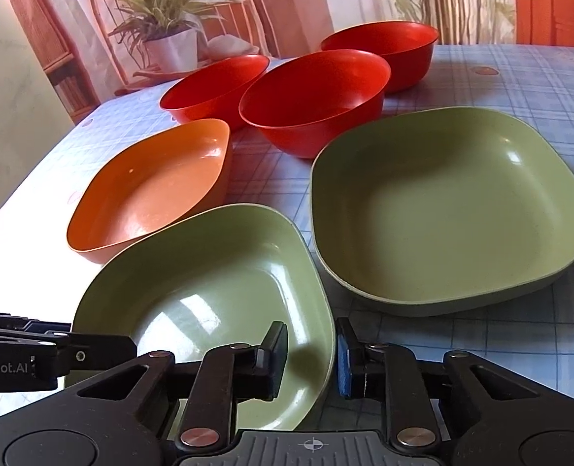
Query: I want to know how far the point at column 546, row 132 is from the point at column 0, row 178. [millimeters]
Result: 1366 mm or so.
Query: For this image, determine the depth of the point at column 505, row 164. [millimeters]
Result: Maybe 205 mm.
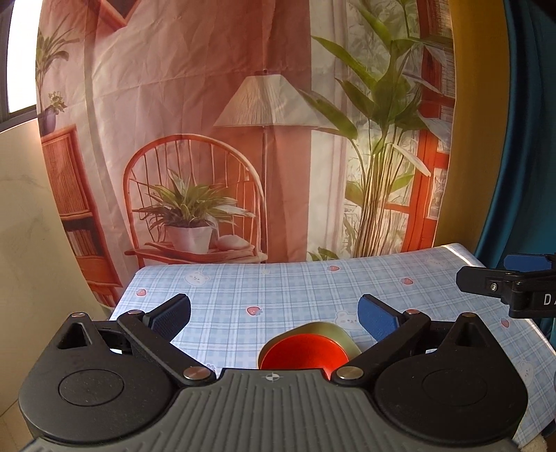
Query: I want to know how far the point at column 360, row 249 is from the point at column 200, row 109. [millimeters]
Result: 521 mm or so.
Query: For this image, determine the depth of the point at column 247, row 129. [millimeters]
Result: Maybe 522 mm.
